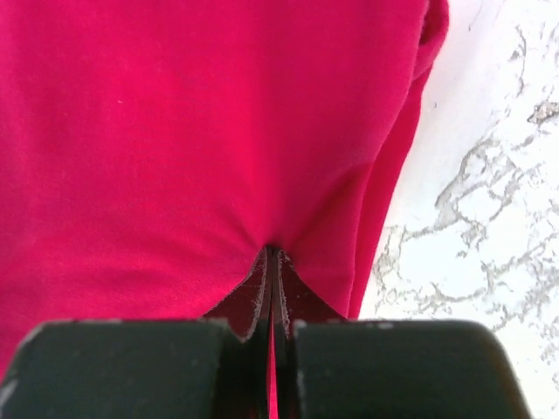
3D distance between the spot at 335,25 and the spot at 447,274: 12 cm
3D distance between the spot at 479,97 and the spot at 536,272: 8 cm
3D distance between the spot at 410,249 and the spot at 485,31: 9 cm
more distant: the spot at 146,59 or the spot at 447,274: the spot at 447,274
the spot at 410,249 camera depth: 15 cm
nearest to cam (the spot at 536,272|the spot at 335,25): the spot at 335,25
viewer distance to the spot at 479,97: 13 cm
